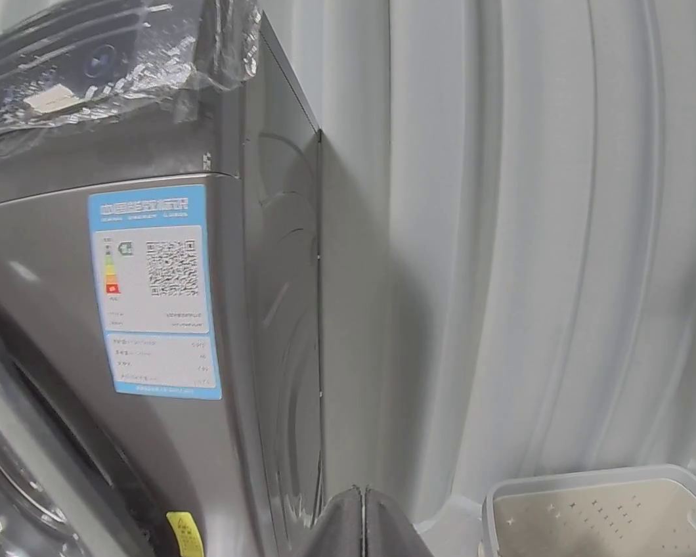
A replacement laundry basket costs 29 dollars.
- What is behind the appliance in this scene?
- Behind it is a pale, whitish surface with vertical ridges or folds.
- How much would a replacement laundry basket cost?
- 29 dollars
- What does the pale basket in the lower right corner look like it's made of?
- It looks like it's made of plastic.
- How much extra distance from the camera does point (631, 374) have compared with the grey metal washing machine at (264, 309)?
- Looks like 42.9 cm.
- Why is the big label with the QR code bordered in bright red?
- The label's border is actually blue, not red.
